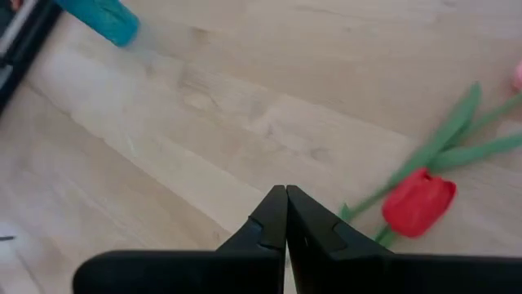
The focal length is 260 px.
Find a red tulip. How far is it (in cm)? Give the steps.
Pixel: (418, 202)
Edge pixels: (391, 228), (441, 178)
Size in the image = √((441 - 391)² + (228 - 178)²) = 71 px
Physical size ≈ 4.5 cm
Depth = focal length · physical size / size in the image = 260 · 4.5 / 71 = 16.5 cm
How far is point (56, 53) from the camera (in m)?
0.474
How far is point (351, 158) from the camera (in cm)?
22.1
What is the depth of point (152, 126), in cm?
32.4
